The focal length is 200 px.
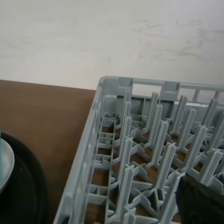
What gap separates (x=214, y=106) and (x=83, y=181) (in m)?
0.308

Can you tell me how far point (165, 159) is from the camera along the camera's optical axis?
0.275m

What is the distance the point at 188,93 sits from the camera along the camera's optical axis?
1.520 ft

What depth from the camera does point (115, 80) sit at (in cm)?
44.3

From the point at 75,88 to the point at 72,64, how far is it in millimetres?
77

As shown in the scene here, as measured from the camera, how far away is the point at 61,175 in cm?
31.9

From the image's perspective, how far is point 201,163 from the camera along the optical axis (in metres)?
0.370

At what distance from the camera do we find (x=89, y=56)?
0.588 meters

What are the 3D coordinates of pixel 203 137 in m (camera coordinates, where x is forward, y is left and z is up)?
(0.324, -0.133, -0.037)

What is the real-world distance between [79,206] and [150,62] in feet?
1.522

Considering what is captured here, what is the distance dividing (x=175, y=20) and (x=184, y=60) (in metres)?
0.105

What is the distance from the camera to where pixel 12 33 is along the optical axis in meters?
0.573

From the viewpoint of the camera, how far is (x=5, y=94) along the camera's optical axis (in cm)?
55.3

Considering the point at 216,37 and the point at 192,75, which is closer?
the point at 216,37

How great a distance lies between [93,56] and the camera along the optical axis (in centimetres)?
58.8

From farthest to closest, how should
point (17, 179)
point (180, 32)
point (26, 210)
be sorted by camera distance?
point (180, 32)
point (17, 179)
point (26, 210)

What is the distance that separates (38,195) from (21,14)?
1.682 feet

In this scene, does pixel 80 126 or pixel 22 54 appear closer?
pixel 80 126

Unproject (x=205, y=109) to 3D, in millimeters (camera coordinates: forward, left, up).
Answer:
(439, -184, 6)

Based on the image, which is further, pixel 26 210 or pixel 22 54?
pixel 22 54

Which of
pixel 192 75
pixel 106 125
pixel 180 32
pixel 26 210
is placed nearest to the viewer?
pixel 26 210

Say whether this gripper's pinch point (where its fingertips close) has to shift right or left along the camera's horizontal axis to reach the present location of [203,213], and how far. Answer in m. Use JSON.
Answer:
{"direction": "right", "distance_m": 0.050}

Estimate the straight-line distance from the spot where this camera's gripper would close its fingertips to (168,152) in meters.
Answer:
0.194

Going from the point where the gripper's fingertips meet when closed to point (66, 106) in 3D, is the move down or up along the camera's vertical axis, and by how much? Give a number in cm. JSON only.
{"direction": "up", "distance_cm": 5.0}

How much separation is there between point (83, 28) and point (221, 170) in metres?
0.458

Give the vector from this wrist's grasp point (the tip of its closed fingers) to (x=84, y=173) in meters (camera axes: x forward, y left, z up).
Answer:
(0.141, 0.016, -0.037)

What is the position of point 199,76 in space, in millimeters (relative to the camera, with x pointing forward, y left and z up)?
(595, -235, 96)
